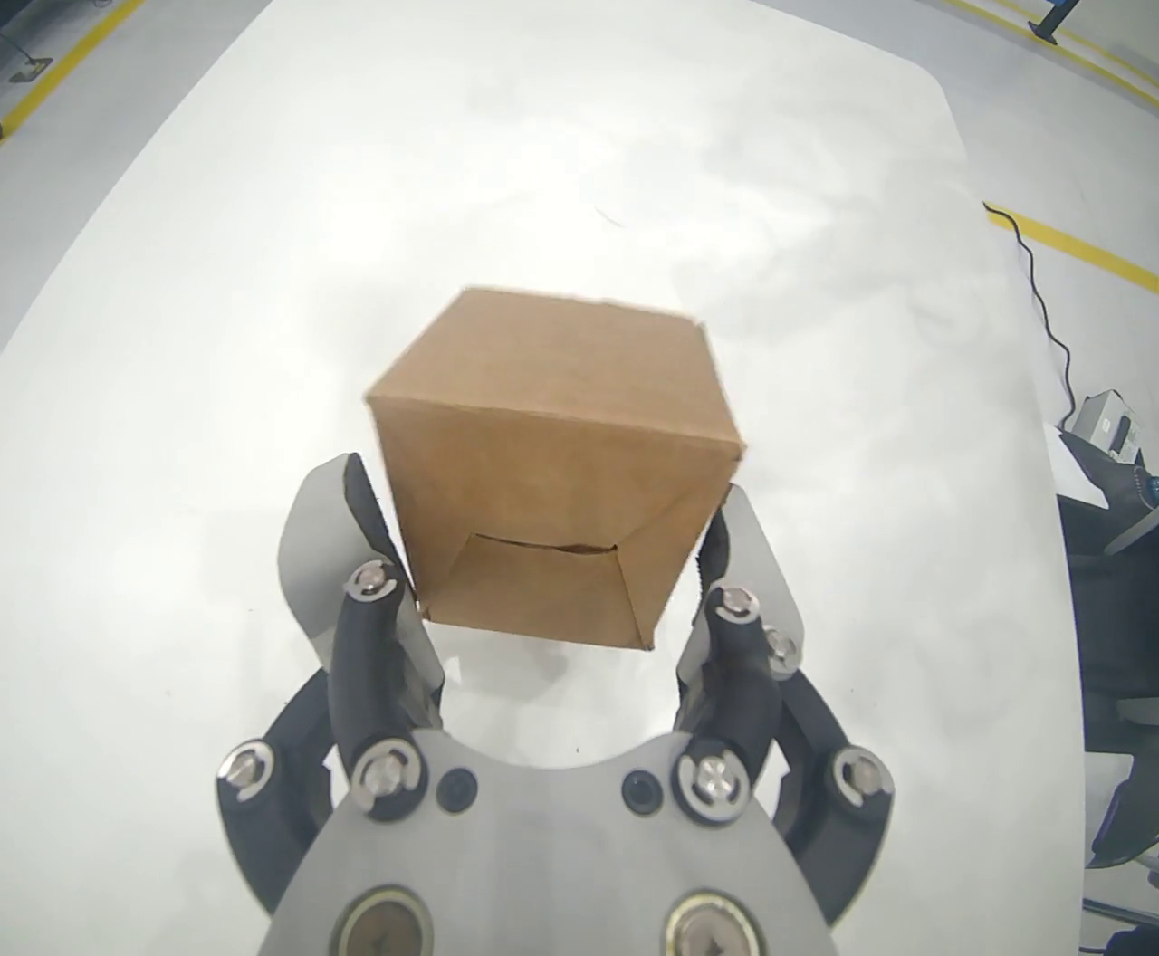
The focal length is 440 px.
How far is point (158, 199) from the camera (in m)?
0.230
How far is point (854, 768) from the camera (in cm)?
6.9
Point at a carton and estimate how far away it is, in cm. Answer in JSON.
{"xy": [553, 454], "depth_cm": 8.5}
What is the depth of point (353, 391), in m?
0.207
